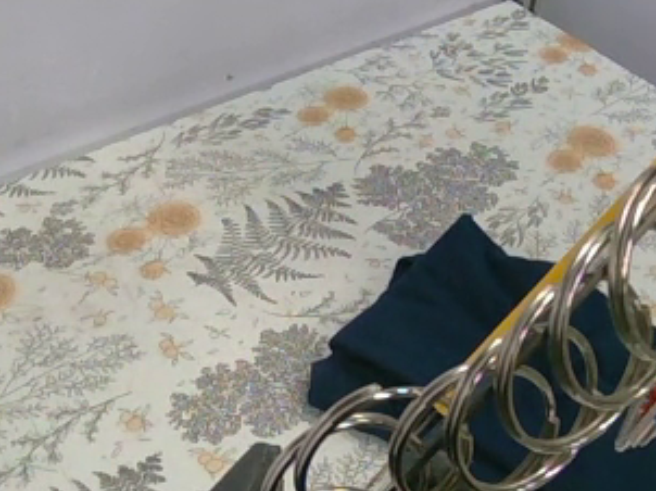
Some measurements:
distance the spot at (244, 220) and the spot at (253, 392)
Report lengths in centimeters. 16.7
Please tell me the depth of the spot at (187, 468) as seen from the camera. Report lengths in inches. 19.4
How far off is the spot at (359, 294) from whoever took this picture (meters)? 0.602
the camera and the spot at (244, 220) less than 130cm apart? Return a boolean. True
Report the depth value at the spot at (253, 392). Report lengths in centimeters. 53.6
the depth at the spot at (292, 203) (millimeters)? 676
